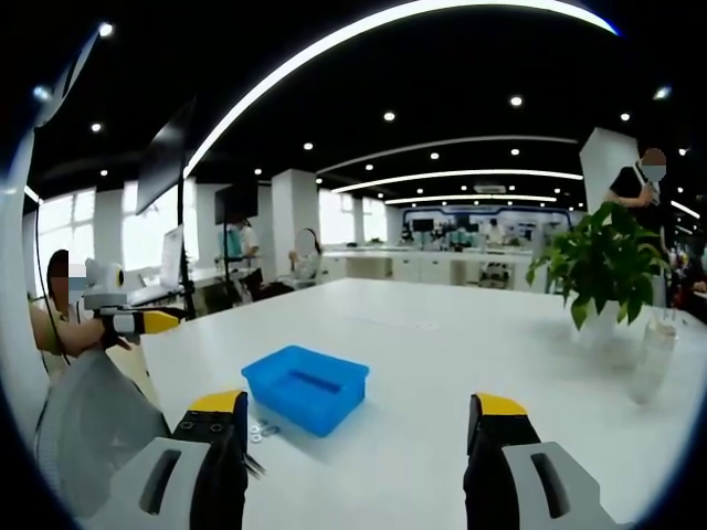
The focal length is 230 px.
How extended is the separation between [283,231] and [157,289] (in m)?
3.651

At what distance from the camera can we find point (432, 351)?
46.9 cm

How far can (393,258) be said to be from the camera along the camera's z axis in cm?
301.0

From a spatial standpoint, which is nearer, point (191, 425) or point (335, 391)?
point (191, 425)

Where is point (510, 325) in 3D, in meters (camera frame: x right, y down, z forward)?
(0.437, 0.118, 0.551)

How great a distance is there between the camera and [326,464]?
0.206 m

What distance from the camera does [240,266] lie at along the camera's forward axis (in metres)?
2.244

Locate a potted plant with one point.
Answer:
(602, 258)

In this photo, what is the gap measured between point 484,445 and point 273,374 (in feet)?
1.186

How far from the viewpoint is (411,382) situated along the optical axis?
1.203ft

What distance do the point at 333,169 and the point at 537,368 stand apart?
4.980 metres

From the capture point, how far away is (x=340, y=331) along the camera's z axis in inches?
23.96

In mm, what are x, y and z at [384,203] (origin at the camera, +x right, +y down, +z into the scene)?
(689, -1943, 5420)

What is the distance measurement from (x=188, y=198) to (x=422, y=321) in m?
4.602

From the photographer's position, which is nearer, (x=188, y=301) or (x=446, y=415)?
(x=446, y=415)

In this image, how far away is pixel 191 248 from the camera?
3.493m

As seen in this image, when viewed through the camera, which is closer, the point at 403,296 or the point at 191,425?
the point at 191,425

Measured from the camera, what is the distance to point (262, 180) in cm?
447.7

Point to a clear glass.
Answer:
(652, 360)
